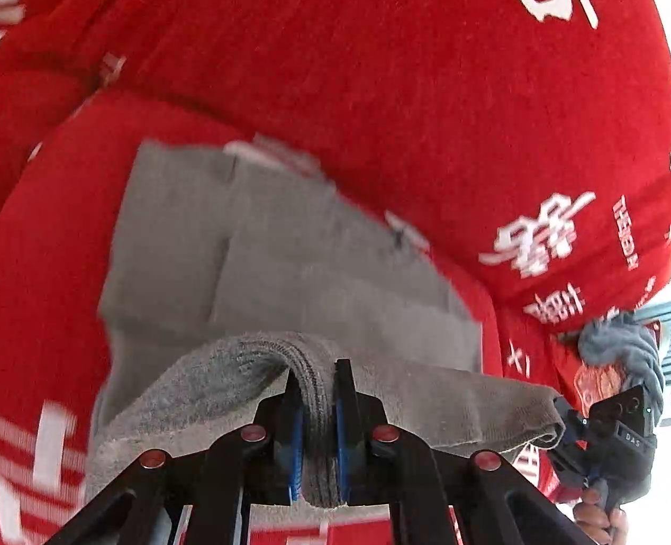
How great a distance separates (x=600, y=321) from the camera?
692mm

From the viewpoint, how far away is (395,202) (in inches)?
15.50

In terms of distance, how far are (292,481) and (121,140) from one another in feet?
0.972

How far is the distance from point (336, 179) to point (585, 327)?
0.830 meters

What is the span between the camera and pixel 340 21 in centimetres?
20.8

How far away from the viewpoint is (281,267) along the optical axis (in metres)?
0.266

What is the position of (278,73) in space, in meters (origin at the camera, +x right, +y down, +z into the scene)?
(-0.048, -0.174, 0.243)

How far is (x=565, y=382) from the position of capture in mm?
691

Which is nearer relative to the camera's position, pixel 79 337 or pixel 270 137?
pixel 79 337

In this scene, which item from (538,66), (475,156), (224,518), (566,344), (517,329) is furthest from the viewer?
(566,344)

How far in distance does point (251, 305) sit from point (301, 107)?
18.4 cm

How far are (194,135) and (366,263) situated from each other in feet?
0.724

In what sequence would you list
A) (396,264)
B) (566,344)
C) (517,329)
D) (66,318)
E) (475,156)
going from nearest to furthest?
(66,318)
(475,156)
(396,264)
(517,329)
(566,344)

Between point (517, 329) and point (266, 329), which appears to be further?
point (517, 329)

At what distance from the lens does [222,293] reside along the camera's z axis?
0.221 m

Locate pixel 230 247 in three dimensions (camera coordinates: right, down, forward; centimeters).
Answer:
(-8.0, -2.0, 24.0)

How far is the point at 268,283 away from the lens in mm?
251

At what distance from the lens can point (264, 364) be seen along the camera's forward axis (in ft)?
0.437

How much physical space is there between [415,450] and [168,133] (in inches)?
12.30

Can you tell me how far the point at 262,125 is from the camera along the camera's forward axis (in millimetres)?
303

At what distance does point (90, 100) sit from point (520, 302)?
795 mm

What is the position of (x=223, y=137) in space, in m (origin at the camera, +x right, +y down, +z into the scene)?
(-0.113, -0.138, 0.298)

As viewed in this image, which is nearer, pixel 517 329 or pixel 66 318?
pixel 66 318
